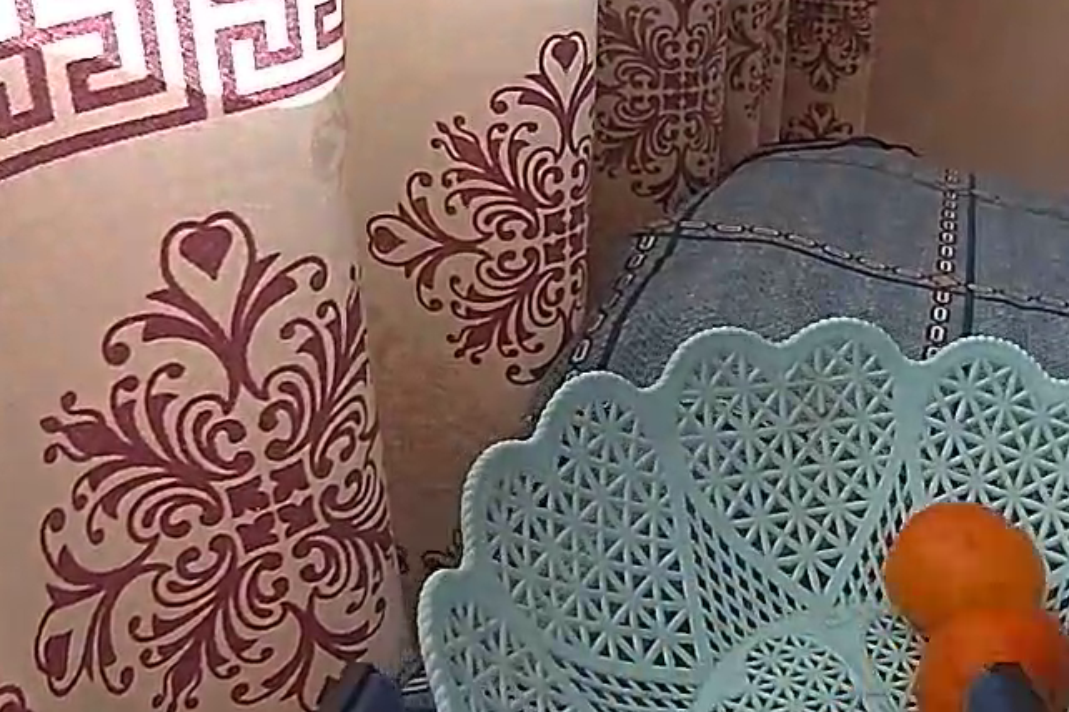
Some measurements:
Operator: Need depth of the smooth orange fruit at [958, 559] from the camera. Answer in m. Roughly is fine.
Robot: Approx. 0.25 meters.
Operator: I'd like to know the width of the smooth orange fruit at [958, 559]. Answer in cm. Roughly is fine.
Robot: Approx. 4 centimeters.
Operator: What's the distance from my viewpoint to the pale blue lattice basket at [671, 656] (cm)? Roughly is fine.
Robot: Approx. 25 centimeters.
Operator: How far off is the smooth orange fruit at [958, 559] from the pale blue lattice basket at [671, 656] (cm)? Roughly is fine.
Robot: Approx. 7 centimeters.
